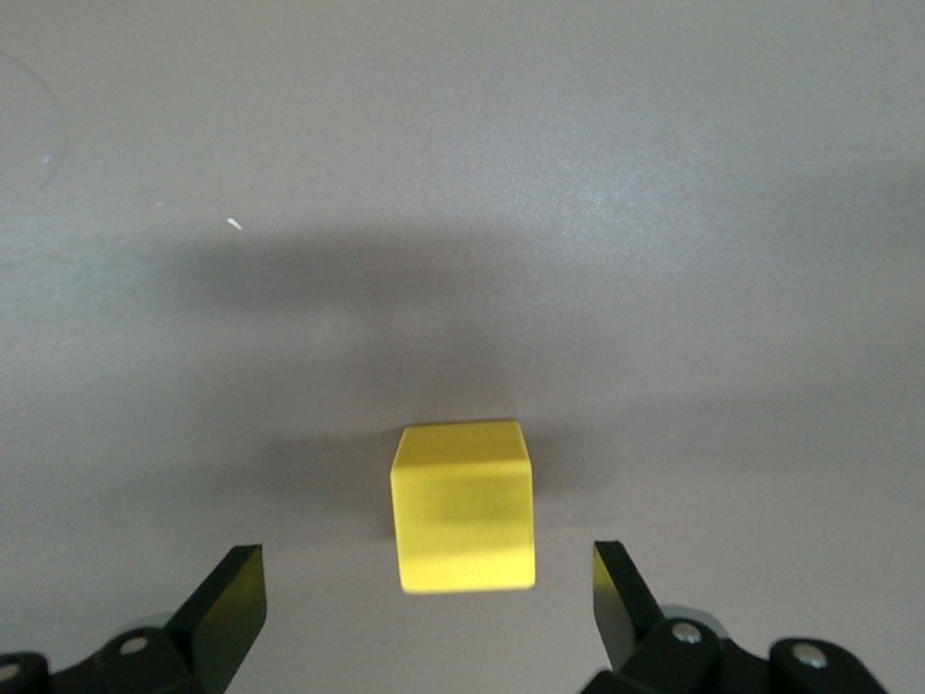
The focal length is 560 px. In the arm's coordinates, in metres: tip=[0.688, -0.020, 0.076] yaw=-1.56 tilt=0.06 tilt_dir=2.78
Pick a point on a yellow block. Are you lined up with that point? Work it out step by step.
Yellow block: at (463, 506)
Where the gripper would land: (436, 501)
Offset right in the image ≈ 0.010 m
Offset up in the image ≈ -0.002 m
Image right, in the arm's axes = (cos(yaw), sin(yaw)) = (cos(-1.56), sin(-1.56)) = (0.011, -1.000)
Image up, in the arm's axes = (-sin(yaw), cos(yaw)) = (1.000, 0.011)
Move = offset right * image right + offset up * image up = 0.010 * (0.011, -1.000) + (-0.002) * (1.000, 0.011) = (-0.002, -0.010) m
New position = tip + move = (0.688, -0.020) + (-0.002, -0.010) = (0.686, -0.030) m
Distance to move = sqrt((-0.002)^2 + (-0.010)^2) = 0.010 m
Lined up (within 0.02 m)? 0.010 < 0.02, so yes
